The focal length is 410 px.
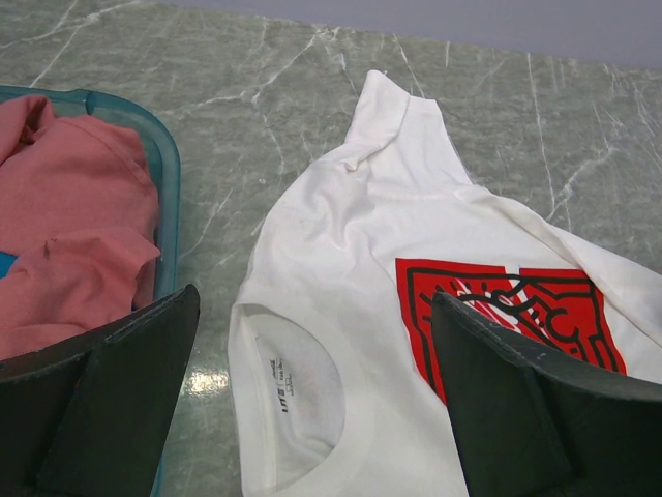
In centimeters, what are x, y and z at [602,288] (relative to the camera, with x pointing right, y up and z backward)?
(32.6, -4.4, -47.8)

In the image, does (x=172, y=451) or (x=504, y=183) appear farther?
(x=504, y=183)

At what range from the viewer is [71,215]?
0.265 m

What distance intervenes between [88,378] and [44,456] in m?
0.015

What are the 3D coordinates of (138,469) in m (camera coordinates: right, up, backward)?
(-0.050, -0.057, -0.105)

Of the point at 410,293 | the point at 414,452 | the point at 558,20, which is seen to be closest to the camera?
the point at 414,452

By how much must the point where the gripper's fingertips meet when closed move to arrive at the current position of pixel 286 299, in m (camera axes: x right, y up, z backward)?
(-0.035, -0.028, -0.236)

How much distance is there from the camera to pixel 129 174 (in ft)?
1.004

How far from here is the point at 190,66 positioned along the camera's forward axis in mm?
482

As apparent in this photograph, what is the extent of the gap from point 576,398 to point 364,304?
342mm

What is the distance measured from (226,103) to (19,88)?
202 millimetres

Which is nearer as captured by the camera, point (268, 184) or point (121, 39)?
point (268, 184)

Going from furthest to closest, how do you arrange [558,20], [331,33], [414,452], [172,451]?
[558,20], [331,33], [414,452], [172,451]

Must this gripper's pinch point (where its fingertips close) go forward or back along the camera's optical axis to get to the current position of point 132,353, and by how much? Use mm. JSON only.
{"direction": "back", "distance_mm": 49}

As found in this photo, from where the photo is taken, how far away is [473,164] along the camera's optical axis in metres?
0.522

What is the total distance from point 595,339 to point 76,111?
560mm

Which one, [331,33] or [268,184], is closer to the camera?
[268,184]

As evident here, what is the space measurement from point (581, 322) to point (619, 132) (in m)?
0.365

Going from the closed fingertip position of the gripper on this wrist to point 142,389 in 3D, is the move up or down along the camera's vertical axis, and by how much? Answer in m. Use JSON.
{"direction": "down", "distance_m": 0.019}

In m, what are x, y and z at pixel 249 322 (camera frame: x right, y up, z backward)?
(-0.073, -0.065, -0.368)

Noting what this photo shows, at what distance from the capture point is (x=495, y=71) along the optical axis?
2.035ft

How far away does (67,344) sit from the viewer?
0.305 ft

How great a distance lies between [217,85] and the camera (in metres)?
0.479

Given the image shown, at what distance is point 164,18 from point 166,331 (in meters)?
0.525

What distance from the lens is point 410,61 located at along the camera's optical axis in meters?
0.582

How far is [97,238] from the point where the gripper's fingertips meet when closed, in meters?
0.176

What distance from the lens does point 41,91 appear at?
32.5 cm
